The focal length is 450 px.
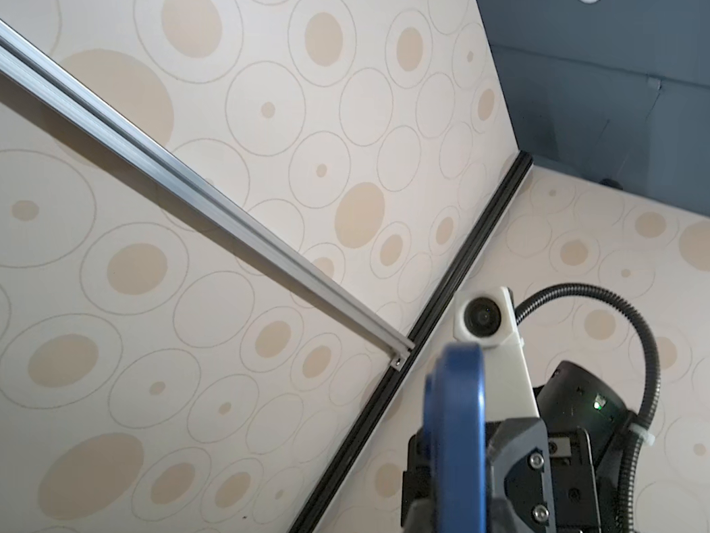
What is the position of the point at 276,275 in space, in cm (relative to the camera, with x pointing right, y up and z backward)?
(-10.4, -1.1, -68.8)

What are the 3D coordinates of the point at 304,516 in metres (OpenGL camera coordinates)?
(-0.087, -0.452, -0.924)

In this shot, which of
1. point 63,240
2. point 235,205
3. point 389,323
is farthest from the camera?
point 389,323

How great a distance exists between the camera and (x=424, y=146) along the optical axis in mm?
783

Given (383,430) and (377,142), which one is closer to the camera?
(377,142)

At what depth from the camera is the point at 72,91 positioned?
0.437 m

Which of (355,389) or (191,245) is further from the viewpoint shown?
(355,389)

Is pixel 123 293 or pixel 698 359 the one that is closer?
pixel 123 293

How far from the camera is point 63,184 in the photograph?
0.493m

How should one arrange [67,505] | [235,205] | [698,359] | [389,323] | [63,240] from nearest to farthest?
[63,240]
[235,205]
[67,505]
[698,359]
[389,323]

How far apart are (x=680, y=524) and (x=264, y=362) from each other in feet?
2.216

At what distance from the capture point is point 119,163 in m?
0.513

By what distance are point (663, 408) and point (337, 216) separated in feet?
2.013

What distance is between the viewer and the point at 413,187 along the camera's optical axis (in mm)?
803

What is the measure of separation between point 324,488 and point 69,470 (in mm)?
457

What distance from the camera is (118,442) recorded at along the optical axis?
63.0 centimetres

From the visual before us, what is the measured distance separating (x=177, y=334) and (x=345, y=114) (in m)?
0.346

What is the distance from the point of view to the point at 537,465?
20.7cm

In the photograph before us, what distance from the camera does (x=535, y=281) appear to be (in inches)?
34.73

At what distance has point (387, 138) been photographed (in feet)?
2.370

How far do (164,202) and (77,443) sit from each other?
0.909ft

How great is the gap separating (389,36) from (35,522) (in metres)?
0.701

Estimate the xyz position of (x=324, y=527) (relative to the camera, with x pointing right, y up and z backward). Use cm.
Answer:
(-4.9, -47.5, -92.1)
